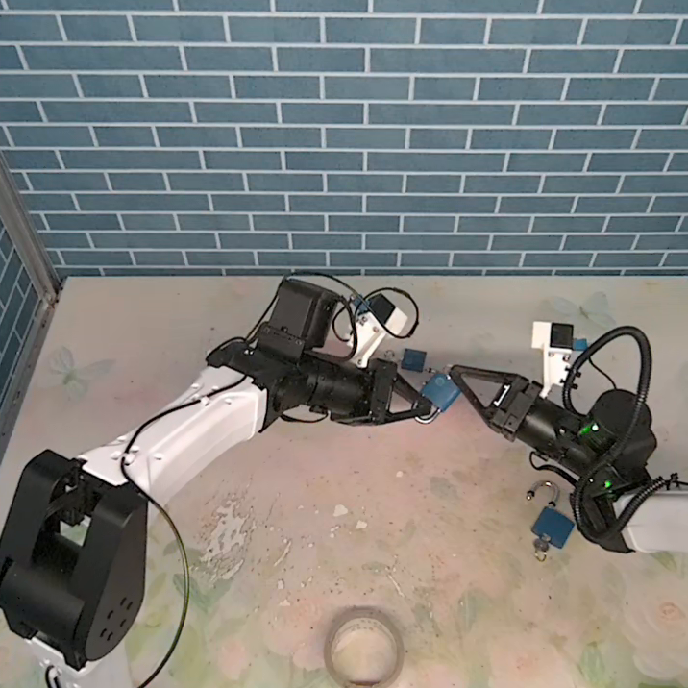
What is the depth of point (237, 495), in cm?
97.9
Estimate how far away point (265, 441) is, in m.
1.031
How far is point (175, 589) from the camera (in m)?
0.895
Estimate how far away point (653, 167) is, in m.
1.097
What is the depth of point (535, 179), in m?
1.105
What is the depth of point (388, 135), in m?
1.045
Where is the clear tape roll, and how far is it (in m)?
(364, 647), 0.848 m
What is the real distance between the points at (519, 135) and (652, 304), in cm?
40.5
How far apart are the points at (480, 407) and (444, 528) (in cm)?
22.8
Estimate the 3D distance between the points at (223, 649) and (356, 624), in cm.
16.2
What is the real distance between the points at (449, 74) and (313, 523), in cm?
64.1
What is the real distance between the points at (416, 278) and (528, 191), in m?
0.243
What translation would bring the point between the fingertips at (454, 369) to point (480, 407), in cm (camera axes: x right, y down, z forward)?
2.6, 4.3, -3.4
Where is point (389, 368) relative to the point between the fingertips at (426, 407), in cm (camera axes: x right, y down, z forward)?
-4.6, -4.8, -6.6
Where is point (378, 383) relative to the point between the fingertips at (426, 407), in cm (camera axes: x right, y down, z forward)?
-5.9, -3.3, -8.1
